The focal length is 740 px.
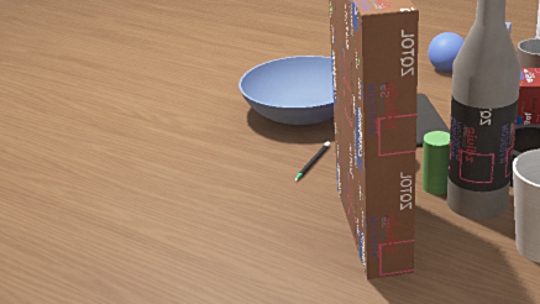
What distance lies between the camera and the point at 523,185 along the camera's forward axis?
75.7cm

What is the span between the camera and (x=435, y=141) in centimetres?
90.5

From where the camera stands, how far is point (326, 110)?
1072mm

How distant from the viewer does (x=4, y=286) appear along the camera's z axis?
2.798 feet

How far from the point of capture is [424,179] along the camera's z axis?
935 millimetres

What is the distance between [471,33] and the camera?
31.40 inches

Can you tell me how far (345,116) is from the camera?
818mm

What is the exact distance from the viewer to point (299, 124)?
1103 mm

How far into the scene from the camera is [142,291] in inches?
32.35
